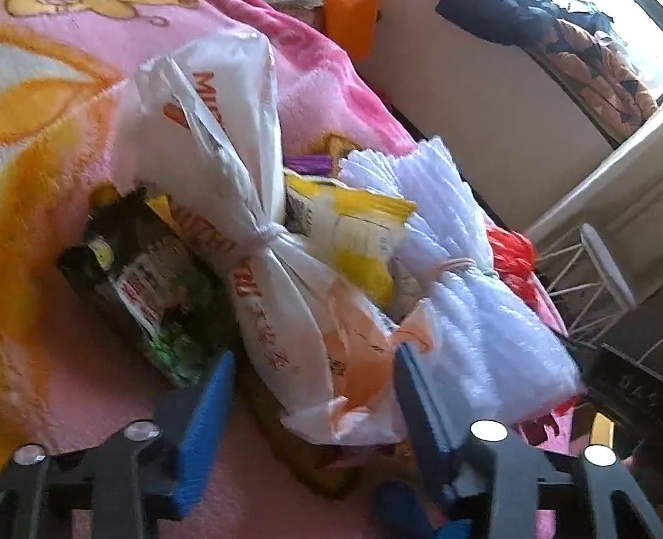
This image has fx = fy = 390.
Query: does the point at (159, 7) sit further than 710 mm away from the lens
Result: no
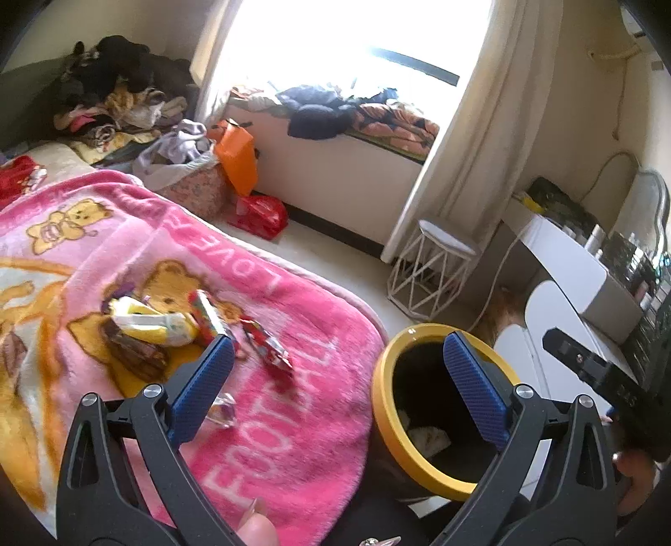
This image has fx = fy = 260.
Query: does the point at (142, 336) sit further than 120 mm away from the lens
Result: yes
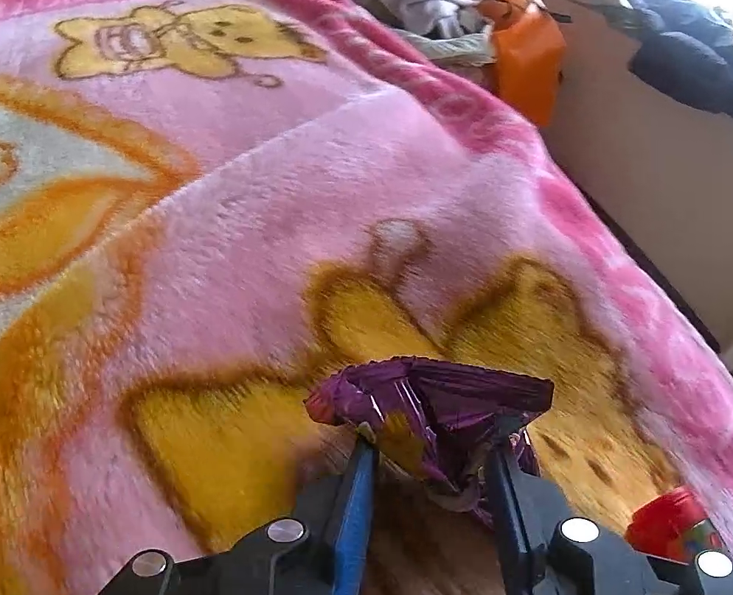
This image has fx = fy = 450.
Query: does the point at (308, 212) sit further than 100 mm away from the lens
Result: yes
